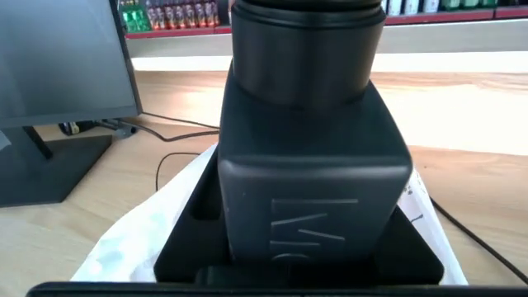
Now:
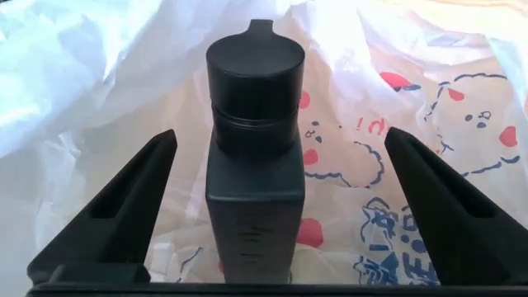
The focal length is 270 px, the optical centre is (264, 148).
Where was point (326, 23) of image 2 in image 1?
hidden
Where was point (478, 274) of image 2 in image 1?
on the gripper
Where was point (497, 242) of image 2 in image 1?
on the gripper
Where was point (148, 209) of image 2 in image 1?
on the gripper
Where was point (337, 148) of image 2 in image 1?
hidden
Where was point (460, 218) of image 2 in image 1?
on the gripper
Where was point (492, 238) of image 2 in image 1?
on the gripper
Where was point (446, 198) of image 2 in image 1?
on the gripper
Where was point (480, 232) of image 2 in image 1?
on the gripper
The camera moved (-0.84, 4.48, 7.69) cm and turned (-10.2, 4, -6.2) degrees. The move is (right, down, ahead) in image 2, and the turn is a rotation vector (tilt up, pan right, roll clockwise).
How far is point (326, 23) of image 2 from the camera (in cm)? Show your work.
Match in image 1: hidden, so can't triangulate
Depth ~ 16.2 cm
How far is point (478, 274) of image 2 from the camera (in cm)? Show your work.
Match in image 1: it moves with the camera, so can't triangulate
Depth ~ 7.0 cm
